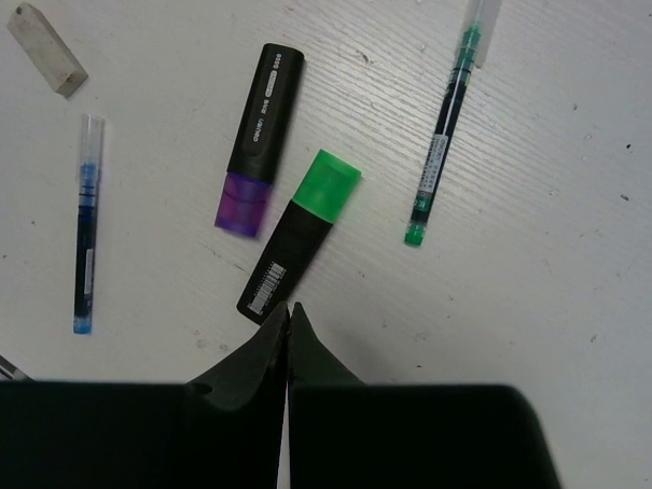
1. What is the separation between the fingertips and the blue pen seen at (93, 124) in cm? No need to be exact. Say it as you would aloud.
twenty centimetres
2. Distance of the green highlighter seen at (313, 210) from the gripper fingertips in cm? No need to be exact. Say it as you would aloud.
nine centimetres
3. Would the tool's pointing direction hit within 2 centimetres of the purple-capped highlighter seen at (253, 166)? Yes or no?
no
